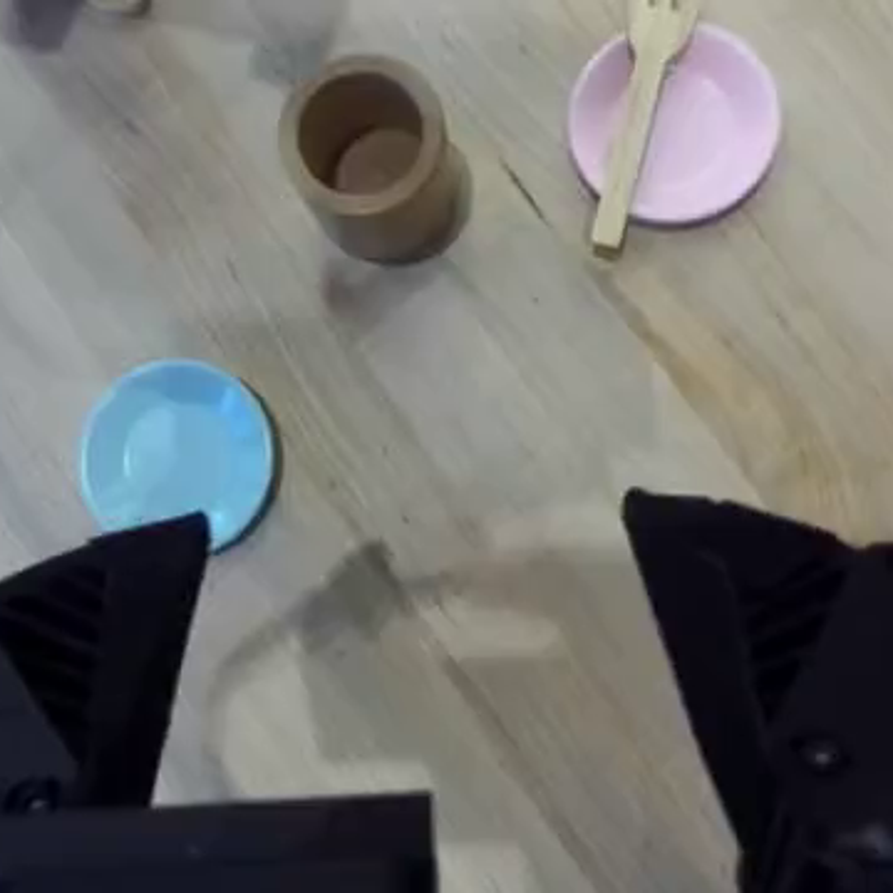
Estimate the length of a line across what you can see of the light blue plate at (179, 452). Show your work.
True size ≈ 8.2 cm
Edges: (83, 433), (279, 469)
Apparent size = √((279 − 83)² + (469 − 433)²) = 199 px
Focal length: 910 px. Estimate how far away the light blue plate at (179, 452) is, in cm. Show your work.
Depth = focal length × true size ÷ apparent size = 910 × 8.2 ÷ 199 = 37.5 cm
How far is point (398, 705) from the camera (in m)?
0.349
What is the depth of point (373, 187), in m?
0.367
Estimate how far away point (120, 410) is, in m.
0.366
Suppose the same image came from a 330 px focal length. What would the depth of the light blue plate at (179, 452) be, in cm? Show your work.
Depth = focal length × true size ÷ apparent size = 330 × 8.2 ÷ 199 = 13.6 cm
